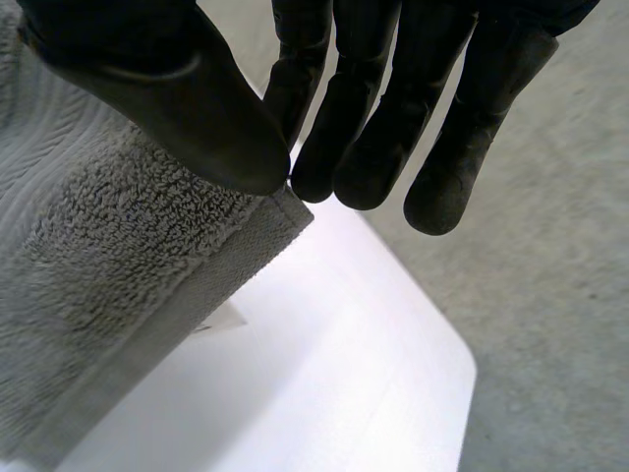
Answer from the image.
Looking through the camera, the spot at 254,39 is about 28.8 inches away.
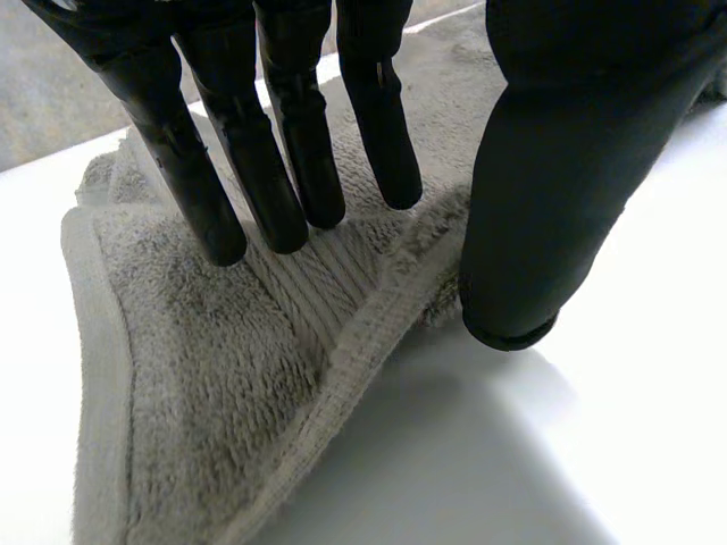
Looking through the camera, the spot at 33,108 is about 23.6 inches away.
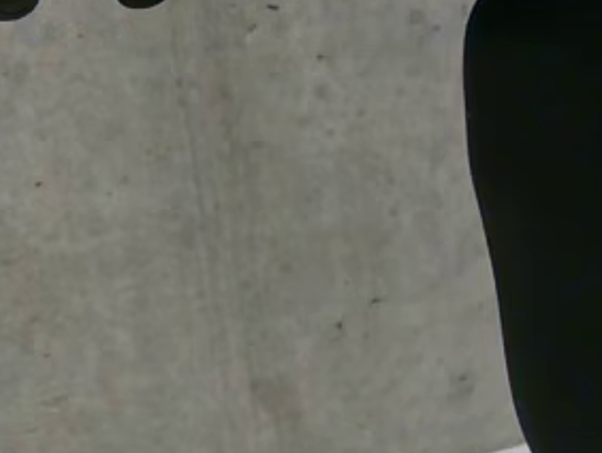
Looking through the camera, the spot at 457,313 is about 31.0 inches away.
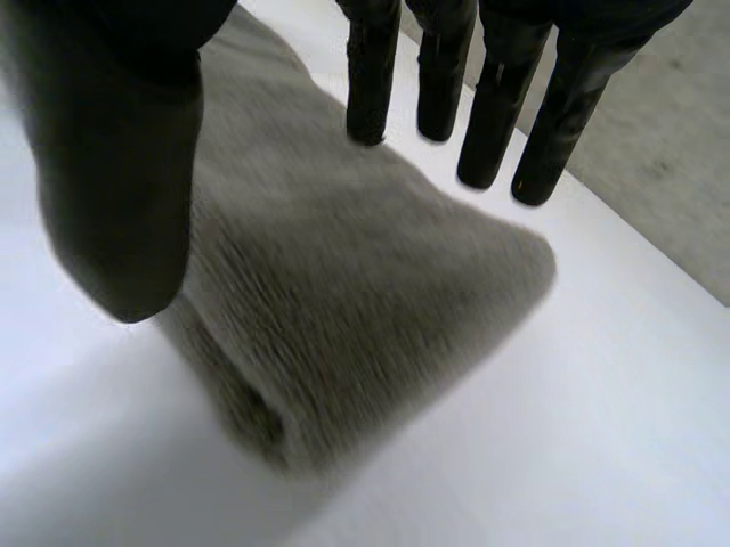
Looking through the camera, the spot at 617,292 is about 17.8 inches away.
